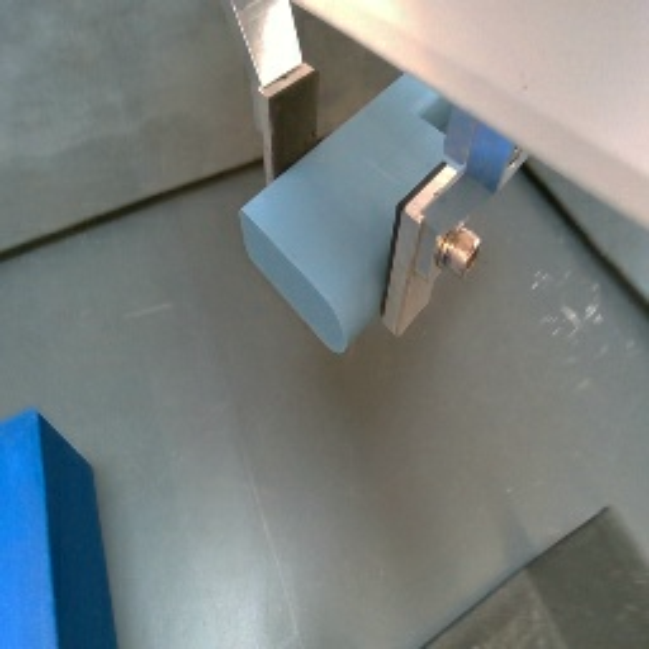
Guess how far the spot at column 135, row 196 is from the lens. Measure in cm.

Approx. 27.1 cm.

Give the depth of the spot at column 264, row 262 relative to the camera. Measure in cm.

Approx. 15.1 cm.

How far does the pale blue block located at column 343, row 226 lie from the point of view of this shot, in cm?

Approx. 14.0 cm.

camera-to-spot at column 130, row 105 minus camera-to-spot at column 553, row 488, in cm?

Approx. 6.2 cm.

distance camera the spot at column 480, row 95
Measure in cm.

Approx. 6.4 cm.

